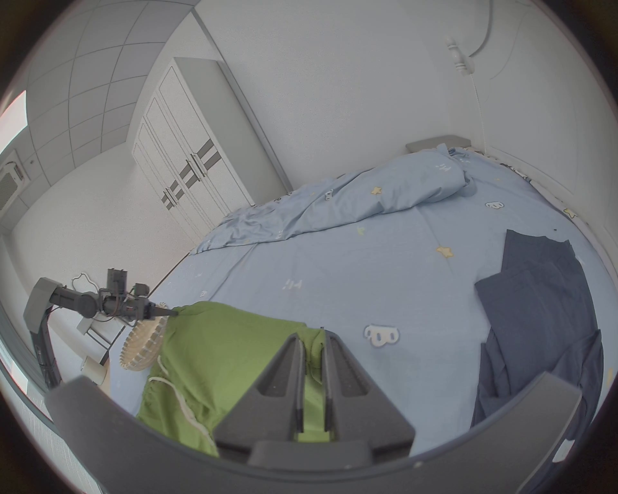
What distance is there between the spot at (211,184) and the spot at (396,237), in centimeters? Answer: 153.4 centimeters
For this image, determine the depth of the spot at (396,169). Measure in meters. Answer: 0.489 meters
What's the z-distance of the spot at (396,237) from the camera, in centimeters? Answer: 36.2 centimeters
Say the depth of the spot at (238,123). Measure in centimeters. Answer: 120.1 centimeters
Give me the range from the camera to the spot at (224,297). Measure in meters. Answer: 0.470 meters
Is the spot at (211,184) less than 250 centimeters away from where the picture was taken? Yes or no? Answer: yes
